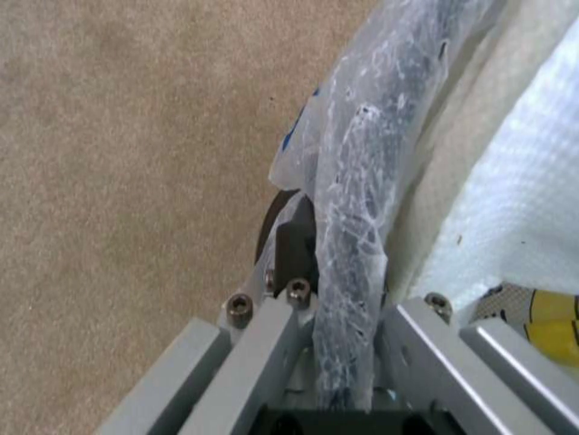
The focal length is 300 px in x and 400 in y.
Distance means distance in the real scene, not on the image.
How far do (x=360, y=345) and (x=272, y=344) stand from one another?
0.032 metres

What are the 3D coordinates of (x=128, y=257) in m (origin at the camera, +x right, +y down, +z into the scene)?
(-0.192, 0.033, 0.353)

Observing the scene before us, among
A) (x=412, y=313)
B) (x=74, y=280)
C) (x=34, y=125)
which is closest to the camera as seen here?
(x=412, y=313)

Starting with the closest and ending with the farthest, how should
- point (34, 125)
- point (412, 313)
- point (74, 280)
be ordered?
1. point (412, 313)
2. point (74, 280)
3. point (34, 125)

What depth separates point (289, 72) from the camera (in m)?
0.443

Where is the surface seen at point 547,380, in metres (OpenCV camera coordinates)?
(0.061, 0.028, 0.068)

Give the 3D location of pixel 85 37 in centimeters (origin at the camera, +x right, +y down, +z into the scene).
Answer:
(-28.2, -19.0, 40.5)

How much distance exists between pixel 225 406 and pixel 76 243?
0.371 meters

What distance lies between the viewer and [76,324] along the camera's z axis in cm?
32.9

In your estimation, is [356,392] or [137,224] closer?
[356,392]

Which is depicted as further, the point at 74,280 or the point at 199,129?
the point at 199,129

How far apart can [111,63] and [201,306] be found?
11.10 inches

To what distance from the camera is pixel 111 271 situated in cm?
34.7

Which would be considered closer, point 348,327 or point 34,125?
point 348,327

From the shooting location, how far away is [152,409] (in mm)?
63

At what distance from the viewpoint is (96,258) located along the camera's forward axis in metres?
0.347

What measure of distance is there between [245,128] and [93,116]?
0.198 meters

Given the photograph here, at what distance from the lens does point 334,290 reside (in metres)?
0.095

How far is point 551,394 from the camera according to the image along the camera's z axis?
6.6 cm

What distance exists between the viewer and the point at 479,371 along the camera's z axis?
70 millimetres

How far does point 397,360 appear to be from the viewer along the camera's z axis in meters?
0.093

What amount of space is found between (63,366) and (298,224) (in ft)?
1.101

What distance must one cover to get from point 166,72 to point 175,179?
0.124 metres
